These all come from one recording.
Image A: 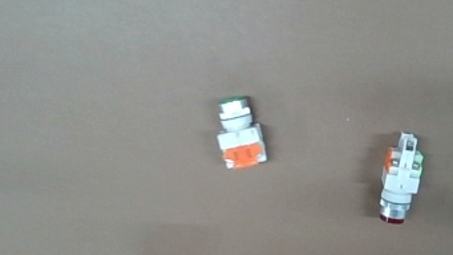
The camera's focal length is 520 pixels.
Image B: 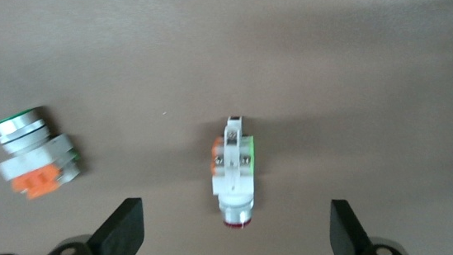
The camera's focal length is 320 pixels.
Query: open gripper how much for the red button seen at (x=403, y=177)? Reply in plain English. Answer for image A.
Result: 3.6 cm wide.
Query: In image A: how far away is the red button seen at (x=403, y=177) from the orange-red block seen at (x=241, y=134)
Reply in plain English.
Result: Looks like 15.1 cm.
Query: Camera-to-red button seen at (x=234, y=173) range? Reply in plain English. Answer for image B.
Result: I'd say 22.8 cm.
